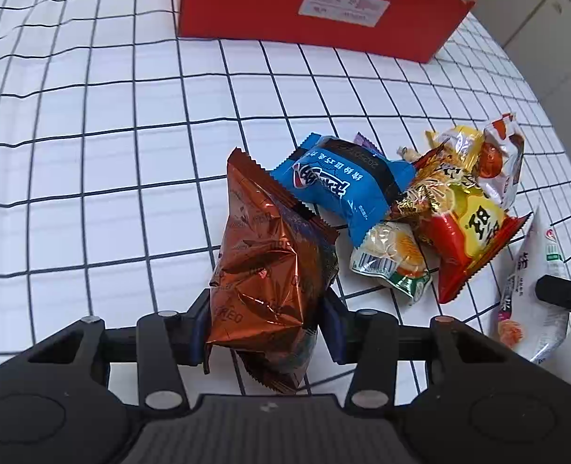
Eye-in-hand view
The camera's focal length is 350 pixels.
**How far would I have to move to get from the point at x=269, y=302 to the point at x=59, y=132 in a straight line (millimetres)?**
191 millimeters.

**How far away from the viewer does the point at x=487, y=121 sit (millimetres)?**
348 millimeters.

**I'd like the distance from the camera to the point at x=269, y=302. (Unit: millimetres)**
122 millimeters.

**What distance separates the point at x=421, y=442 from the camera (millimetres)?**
49 millimeters.

